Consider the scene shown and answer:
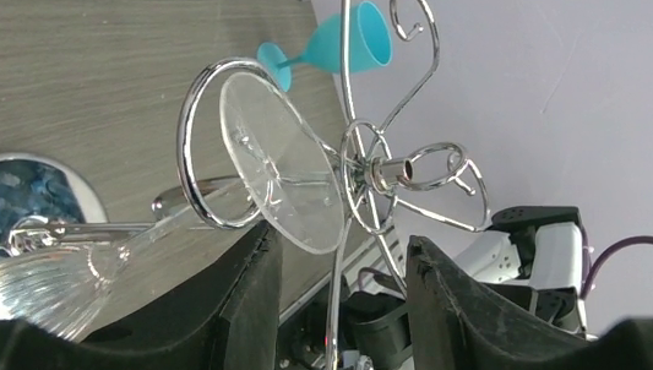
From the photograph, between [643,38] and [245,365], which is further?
[643,38]

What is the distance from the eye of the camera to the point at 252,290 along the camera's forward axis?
0.096 m

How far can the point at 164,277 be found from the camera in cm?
54.4

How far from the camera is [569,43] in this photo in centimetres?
73.9

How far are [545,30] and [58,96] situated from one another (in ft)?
2.092

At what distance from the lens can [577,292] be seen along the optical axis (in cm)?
55.3

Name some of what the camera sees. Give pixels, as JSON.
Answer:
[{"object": "wine glass", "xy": [284, 164]}]

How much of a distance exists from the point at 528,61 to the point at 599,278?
36.3 centimetres

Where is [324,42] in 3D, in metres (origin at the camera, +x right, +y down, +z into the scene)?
(-0.002, -0.182, 0.672)

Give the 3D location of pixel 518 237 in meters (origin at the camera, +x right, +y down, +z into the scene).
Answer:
(0.268, 0.072, 0.724)

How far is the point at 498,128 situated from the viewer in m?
0.822

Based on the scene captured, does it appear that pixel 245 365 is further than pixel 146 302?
No

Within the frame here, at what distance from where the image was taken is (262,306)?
0.107m

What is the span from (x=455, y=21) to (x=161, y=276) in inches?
22.38

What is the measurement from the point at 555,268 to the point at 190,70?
48.3 centimetres

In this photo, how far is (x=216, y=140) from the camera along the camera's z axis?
2.099 ft

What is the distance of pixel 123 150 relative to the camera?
0.529 m
